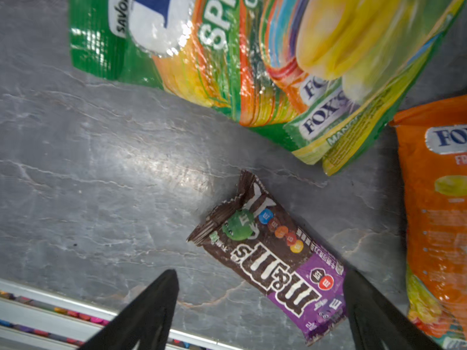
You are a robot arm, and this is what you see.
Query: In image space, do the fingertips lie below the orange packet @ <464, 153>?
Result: Yes
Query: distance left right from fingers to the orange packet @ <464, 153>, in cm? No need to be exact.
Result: 11 cm right
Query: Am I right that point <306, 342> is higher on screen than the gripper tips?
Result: No
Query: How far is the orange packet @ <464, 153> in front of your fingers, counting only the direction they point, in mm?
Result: Around 36 mm
